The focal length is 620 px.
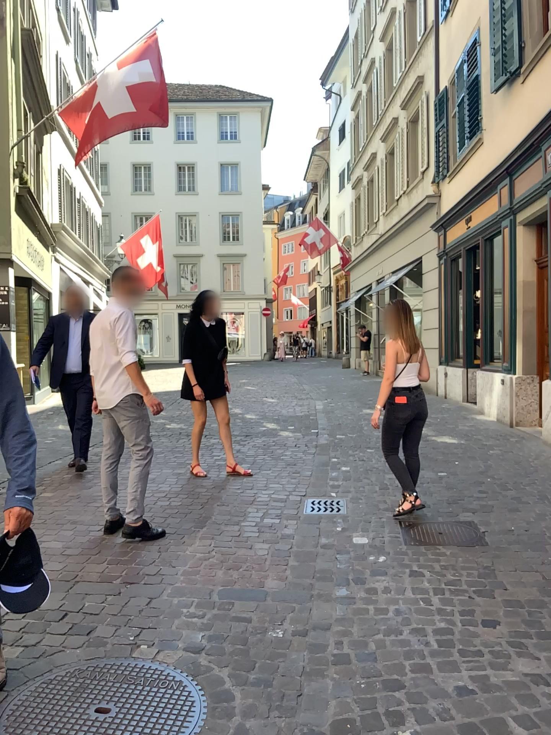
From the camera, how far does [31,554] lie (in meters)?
1.84

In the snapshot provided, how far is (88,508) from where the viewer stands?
460 cm

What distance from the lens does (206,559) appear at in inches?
141

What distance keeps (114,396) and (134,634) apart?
1664 millimetres

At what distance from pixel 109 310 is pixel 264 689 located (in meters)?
2.46

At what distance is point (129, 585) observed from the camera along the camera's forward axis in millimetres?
3232

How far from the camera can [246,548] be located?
12.4 feet

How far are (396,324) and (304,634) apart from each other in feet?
7.60

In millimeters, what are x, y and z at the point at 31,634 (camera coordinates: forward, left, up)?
(2707, 1078, -1183)

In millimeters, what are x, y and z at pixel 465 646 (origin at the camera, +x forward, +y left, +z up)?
(2570, -786, -1171)

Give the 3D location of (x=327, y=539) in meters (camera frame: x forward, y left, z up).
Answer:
(3.94, -0.32, -1.11)

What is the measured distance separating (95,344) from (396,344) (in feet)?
6.79

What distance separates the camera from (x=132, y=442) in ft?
13.1

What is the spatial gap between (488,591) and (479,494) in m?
1.73

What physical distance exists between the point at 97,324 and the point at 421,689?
2754mm

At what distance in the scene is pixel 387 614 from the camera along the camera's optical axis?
289cm

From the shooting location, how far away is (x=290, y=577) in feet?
11.0

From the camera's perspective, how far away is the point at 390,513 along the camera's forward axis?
4.47 meters
